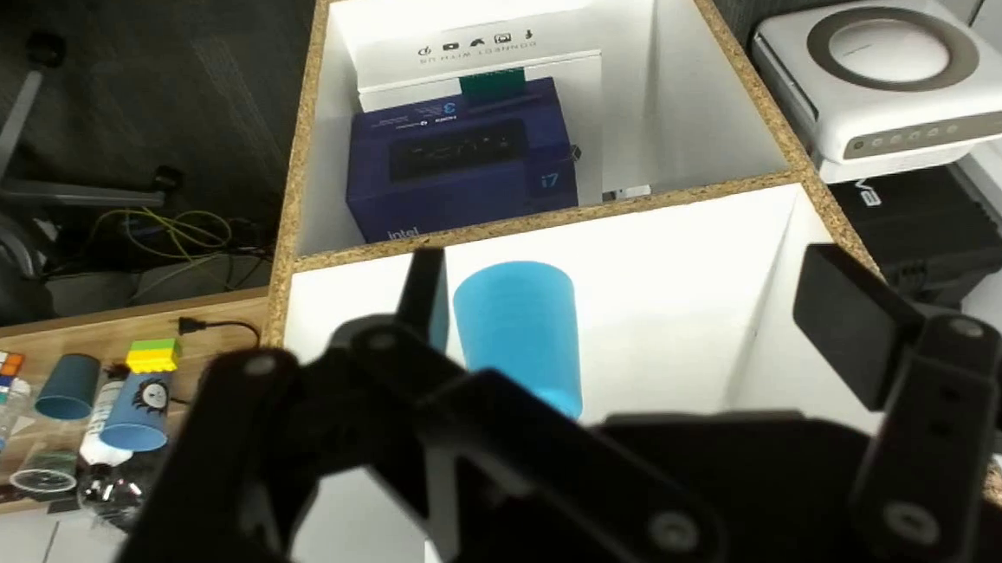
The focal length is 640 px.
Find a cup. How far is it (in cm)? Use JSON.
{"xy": [67, 395], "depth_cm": 103.9}
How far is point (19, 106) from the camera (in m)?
1.37
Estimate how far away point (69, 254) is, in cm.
171.4
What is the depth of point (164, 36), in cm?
136.8
